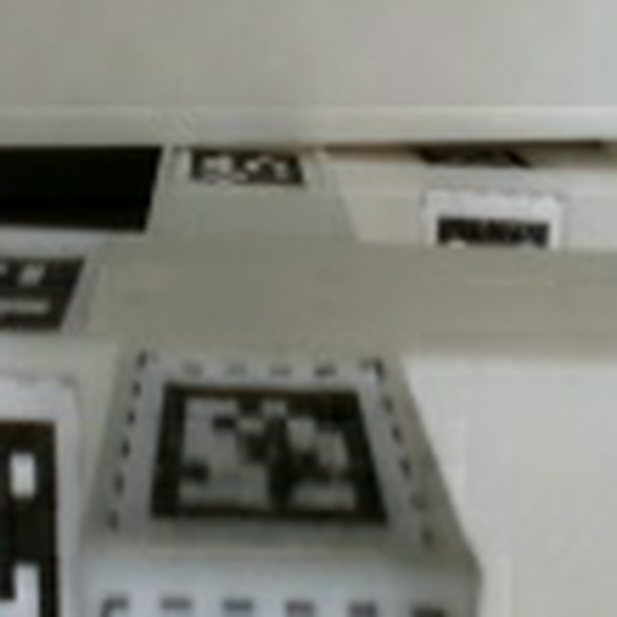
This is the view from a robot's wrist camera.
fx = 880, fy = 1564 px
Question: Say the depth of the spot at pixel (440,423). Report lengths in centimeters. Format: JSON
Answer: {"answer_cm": 10.0}

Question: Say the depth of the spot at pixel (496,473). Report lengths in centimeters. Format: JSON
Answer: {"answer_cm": 10.1}

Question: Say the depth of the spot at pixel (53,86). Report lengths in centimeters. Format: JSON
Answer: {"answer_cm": 15.5}

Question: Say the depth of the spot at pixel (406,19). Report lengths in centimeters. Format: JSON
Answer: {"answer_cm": 15.9}

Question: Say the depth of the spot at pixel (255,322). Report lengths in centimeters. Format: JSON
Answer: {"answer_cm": 9.5}

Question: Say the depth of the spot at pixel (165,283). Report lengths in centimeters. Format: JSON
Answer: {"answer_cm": 10.5}

